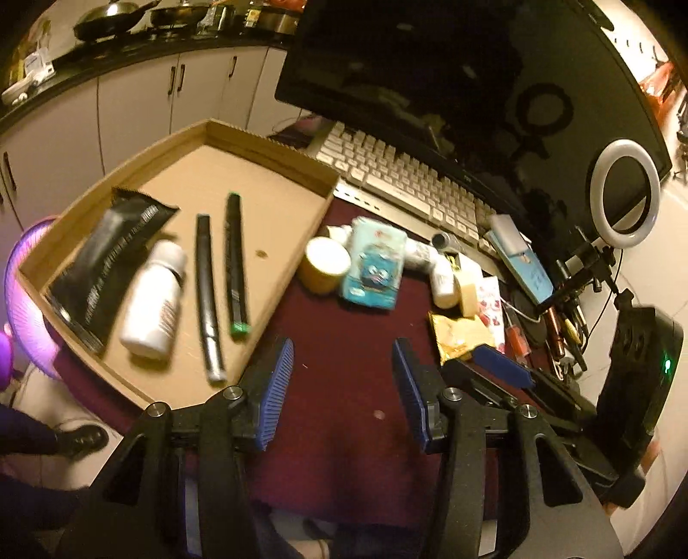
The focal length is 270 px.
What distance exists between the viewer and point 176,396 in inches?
5.36

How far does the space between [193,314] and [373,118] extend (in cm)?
37.9

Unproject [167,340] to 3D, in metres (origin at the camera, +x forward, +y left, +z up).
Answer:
(0.132, 0.105, -0.035)

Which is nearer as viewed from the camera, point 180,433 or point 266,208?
point 180,433

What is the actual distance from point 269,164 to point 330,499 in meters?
0.353

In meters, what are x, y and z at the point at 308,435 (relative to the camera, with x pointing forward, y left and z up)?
(0.161, 0.023, -0.107)

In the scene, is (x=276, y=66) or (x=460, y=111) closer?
(x=460, y=111)

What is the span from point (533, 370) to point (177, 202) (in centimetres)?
35.8

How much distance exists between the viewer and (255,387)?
8.0 cm

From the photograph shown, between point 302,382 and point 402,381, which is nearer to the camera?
point 402,381

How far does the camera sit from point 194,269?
193 mm

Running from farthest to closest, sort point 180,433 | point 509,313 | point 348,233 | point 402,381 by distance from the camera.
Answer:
point 509,313 > point 348,233 > point 402,381 > point 180,433

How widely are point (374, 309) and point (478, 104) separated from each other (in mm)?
351

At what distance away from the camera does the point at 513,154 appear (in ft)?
1.134

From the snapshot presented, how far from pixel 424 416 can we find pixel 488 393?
0.233ft

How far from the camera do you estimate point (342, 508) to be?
0.441ft

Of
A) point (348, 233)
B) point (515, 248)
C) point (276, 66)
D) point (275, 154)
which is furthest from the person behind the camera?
point (276, 66)

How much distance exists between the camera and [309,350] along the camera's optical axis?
20.1cm

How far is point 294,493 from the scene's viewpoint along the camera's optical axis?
0.132 meters

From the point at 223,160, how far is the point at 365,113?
0.230m

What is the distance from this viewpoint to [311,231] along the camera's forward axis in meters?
0.223

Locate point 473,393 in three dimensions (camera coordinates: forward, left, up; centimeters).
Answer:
(12.0, -7.0, -5.9)

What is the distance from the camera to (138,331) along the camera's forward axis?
0.119m
